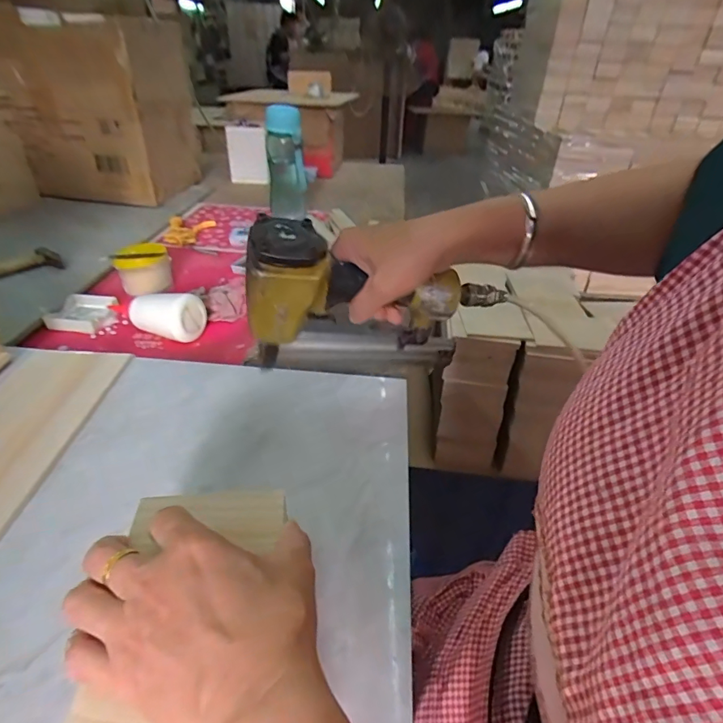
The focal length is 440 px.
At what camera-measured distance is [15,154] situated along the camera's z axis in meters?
0.953

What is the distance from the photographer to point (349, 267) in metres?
0.379

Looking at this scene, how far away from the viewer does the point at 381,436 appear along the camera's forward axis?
0.461m

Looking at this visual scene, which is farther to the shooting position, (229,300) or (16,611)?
(229,300)

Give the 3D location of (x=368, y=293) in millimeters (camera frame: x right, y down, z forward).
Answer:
(5, -56, 367)

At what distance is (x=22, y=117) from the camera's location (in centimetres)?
93.8

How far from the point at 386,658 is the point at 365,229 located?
32.8 cm

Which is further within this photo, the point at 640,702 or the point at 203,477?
the point at 203,477

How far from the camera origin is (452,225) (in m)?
0.362

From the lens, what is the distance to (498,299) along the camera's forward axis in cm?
44.6

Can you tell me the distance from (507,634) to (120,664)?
235mm

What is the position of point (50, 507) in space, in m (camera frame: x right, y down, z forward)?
(-0.259, 0.122, 0.368)

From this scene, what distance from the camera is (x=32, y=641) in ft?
0.961

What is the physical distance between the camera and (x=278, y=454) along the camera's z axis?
43.5 centimetres

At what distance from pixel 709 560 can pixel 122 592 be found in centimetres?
24.8

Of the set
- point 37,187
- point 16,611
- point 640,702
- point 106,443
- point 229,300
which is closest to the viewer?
point 640,702

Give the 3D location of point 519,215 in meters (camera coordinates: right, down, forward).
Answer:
(0.128, -0.118, 0.358)

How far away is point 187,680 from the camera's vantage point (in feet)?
0.644

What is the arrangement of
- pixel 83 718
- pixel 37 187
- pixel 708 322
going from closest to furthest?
pixel 708 322
pixel 83 718
pixel 37 187

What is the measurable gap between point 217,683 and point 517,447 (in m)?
0.644

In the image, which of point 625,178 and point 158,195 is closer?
point 625,178

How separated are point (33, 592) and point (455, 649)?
306 millimetres

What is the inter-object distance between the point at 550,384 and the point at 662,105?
2009mm
